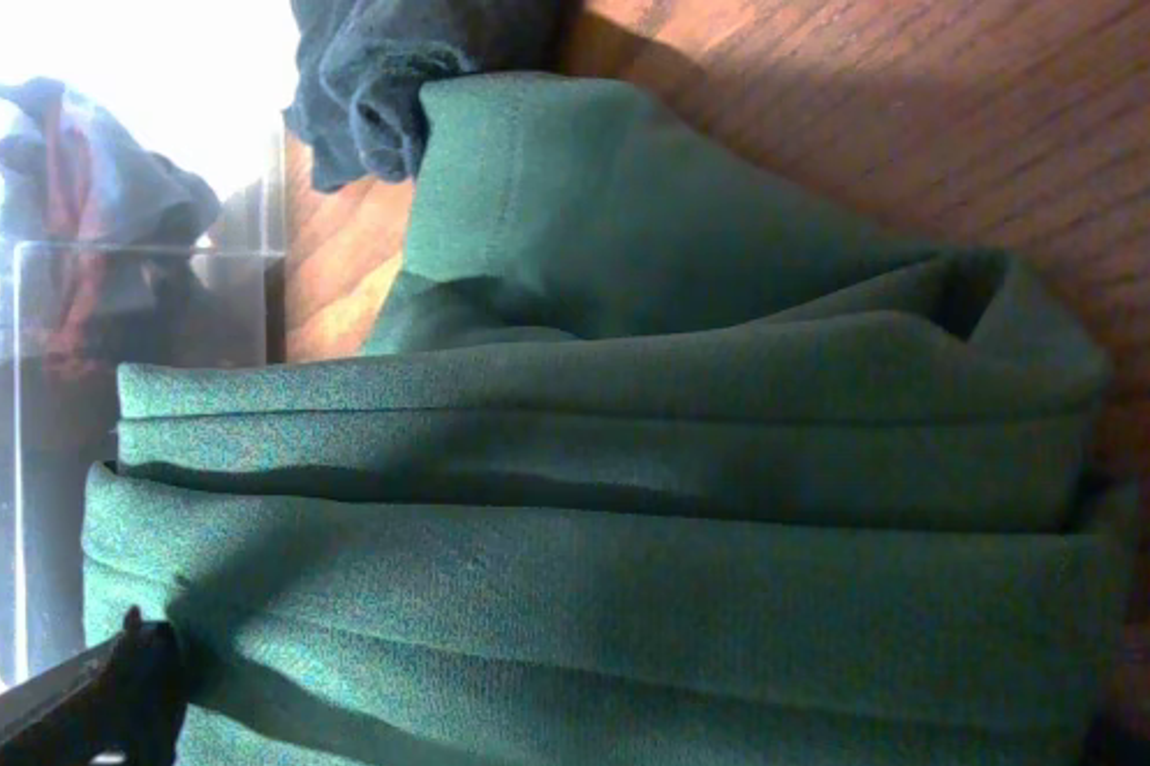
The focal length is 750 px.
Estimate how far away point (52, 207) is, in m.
0.274
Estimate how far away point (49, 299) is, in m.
0.273
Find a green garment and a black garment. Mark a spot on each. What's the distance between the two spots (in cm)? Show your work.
Green garment: at (649, 558), depth ≈ 6.6 cm
Black garment: at (382, 45), depth ≈ 14.4 cm
Gap in the image plane ≈ 9.3 cm
Depth gap = 14.4 - 6.6 = 7.8 cm
Distance = sqrt(gap in the image plane^2 + depth gap^2) = sqrt(9.3^2 + 7.8^2) = 12.1 cm
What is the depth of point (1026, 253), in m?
0.084
